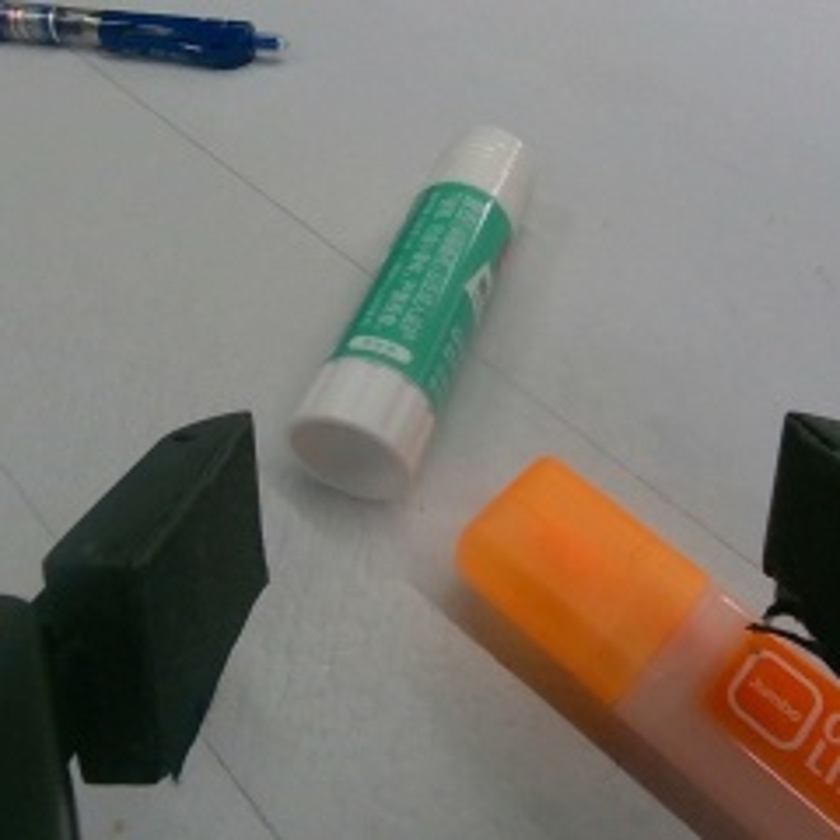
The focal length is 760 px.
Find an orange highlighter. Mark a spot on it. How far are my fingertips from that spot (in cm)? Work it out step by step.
Where the fingertips would meet: at (506, 463), depth: about 11.2 cm
Orange highlighter: at (722, 694), depth: about 11.3 cm
Ahead = object depth - fingertip depth = 11.3 - 11.2 = 0.1 cm
Right of the fingertips: about 3.2 cm
Down from the fingertips: about 3.5 cm
Straight-line distance = sqrt(ahead^2 + right^2 + down^2) = sqrt(0.1^2 + 3.2^2 + 3.5^2) = 4.7 cm
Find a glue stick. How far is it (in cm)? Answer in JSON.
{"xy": [379, 393], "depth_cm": 13.8}
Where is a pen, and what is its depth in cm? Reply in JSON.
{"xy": [204, 43], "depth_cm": 24.6}
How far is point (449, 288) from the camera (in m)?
0.155
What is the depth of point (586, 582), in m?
0.122
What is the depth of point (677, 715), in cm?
11.4
